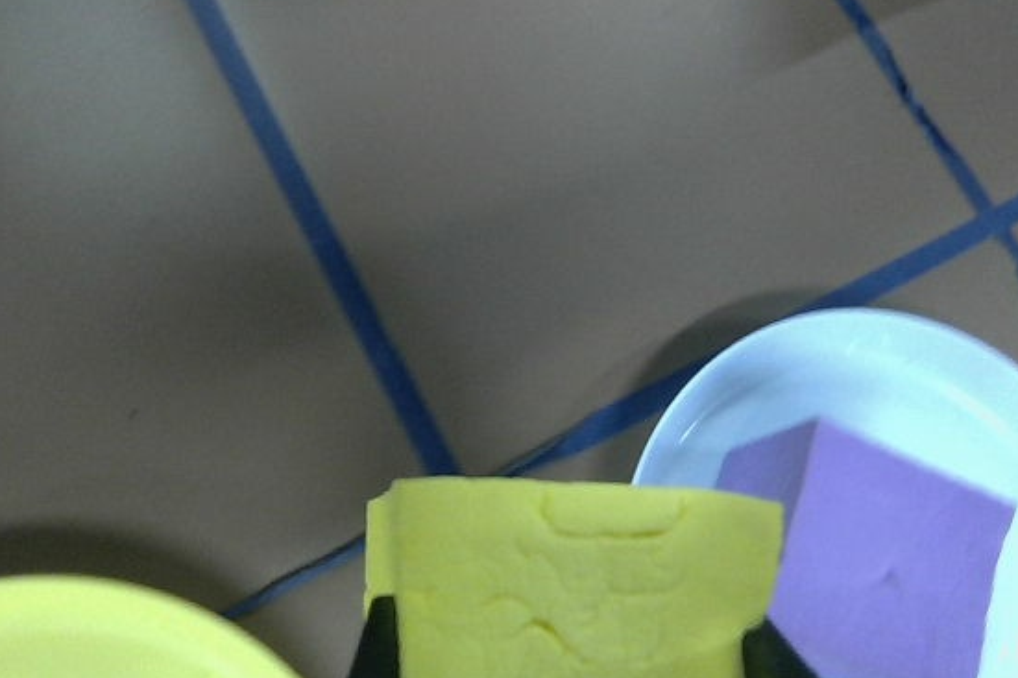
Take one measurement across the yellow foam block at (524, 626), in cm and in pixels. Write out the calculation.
Real span ≈ 5.6 cm
Edges: (399, 626), (749, 626)
Apparent span = 749 − 399 = 350 px
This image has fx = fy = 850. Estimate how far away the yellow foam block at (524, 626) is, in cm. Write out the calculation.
Distance from the camera = focal length × real span ÷ apparent span = 850 × 5.6 ÷ 350 = 13.6 cm
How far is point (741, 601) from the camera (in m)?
0.138
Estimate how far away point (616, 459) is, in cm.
28.7
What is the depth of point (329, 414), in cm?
27.5
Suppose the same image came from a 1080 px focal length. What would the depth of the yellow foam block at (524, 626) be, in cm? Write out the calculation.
Distance from the camera = focal length × real span ÷ apparent span = 1080 × 5.6 ÷ 350 = 17.3 cm
